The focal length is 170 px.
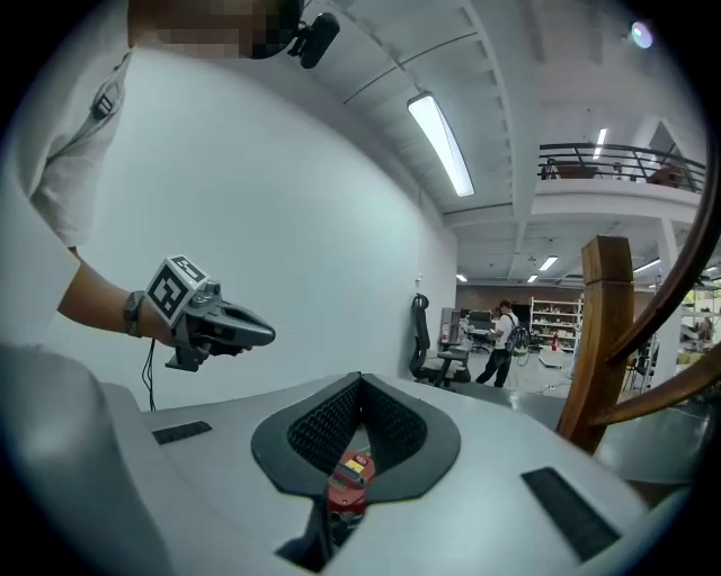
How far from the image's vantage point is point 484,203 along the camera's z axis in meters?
2.026

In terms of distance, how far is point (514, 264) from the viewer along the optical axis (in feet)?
12.211

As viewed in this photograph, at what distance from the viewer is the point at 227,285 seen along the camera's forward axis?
583 millimetres

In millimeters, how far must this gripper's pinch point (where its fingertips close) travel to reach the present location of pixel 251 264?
740

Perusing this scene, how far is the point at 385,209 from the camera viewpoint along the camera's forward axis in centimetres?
136.9

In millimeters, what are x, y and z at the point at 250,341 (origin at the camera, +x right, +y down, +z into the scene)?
(-178, 84, 237)

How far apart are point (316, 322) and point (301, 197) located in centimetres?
68.4

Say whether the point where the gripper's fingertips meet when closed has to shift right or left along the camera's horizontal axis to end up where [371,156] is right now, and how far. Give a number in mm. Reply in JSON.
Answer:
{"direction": "right", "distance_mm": 85}

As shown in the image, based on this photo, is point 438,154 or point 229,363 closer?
point 229,363

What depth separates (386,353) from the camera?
4.798ft

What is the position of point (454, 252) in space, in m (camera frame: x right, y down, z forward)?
(1.917, -0.756, 3.217)

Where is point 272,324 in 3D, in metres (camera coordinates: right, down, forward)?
(-0.420, 0.167, 0.732)

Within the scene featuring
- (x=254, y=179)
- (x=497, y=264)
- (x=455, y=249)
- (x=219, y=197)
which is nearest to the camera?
(x=219, y=197)

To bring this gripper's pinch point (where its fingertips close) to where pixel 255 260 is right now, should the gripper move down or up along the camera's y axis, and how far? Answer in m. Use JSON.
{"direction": "up", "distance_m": 0.178}

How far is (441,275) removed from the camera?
2.520 metres

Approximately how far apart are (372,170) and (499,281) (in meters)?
5.428

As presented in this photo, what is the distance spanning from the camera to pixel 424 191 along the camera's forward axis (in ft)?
6.590

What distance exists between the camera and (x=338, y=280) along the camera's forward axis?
3.367ft

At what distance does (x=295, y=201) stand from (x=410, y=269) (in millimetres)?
1287

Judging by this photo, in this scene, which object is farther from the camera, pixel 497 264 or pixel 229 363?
pixel 497 264

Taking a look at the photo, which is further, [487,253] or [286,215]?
[487,253]

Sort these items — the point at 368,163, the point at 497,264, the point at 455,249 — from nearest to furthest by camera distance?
the point at 368,163 < the point at 455,249 < the point at 497,264

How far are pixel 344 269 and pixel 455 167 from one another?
4.294 feet

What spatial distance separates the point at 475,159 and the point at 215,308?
2304 mm

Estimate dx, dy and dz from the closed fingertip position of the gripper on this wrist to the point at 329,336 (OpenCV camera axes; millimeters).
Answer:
(-187, 236, 882)

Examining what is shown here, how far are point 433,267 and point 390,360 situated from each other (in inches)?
55.25

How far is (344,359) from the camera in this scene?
42.68 inches
